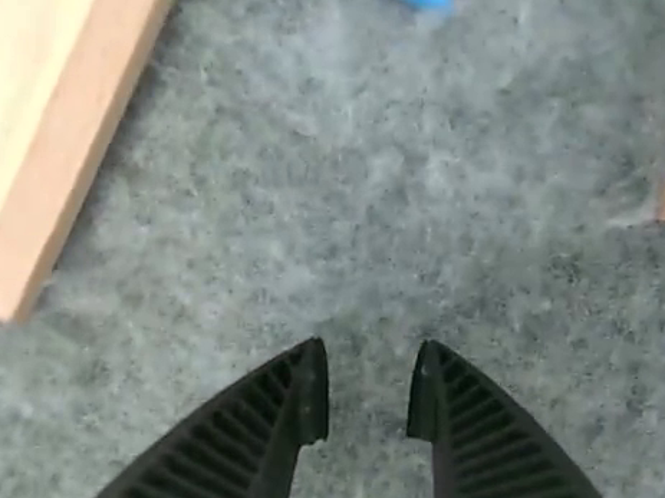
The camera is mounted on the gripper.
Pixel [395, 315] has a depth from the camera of 5.5 in.
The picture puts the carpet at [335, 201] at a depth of 5.4 in.
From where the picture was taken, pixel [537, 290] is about 5.6 in away.
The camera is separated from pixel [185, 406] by 5.3 in.
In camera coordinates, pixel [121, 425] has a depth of 5.3 in.
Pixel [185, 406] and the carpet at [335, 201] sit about 2.1 in from each other.
